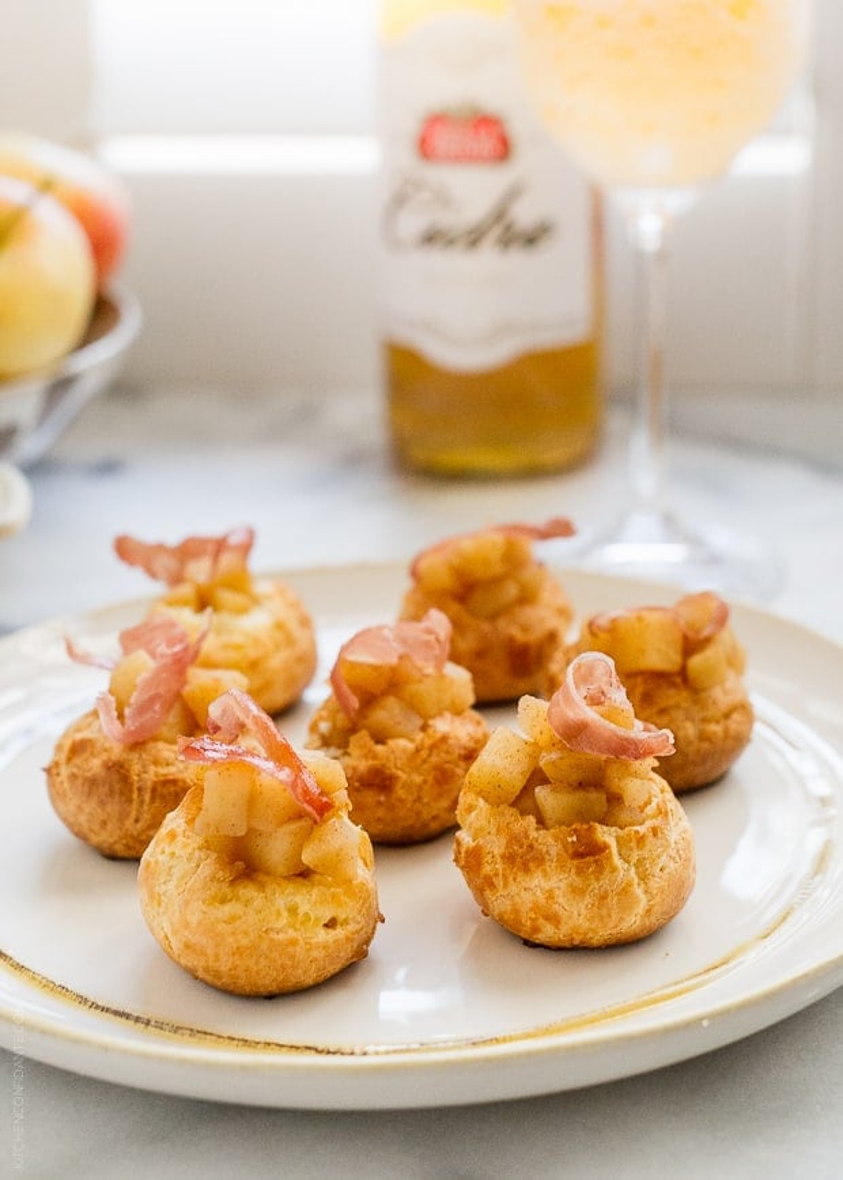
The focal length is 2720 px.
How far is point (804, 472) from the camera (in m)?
0.919
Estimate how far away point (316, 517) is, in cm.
89.1
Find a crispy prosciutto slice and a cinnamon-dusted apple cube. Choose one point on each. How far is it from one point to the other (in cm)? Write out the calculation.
Crispy prosciutto slice: at (506, 529), depth ≈ 72.4 cm
Cinnamon-dusted apple cube: at (641, 640), depth ≈ 67.8 cm
Gap in the image plane ≈ 4.3 cm
Depth gap = 72.4 - 67.8 = 4.6 cm
Straight-line distance = √(gap in the image plane² + depth gap²) = √(4.3² + 4.6²) = 6.3 cm
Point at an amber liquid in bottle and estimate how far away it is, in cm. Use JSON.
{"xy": [494, 412], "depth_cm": 91.5}
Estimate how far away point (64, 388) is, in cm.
86.2
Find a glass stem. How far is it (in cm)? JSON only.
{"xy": [649, 359], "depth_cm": 85.5}
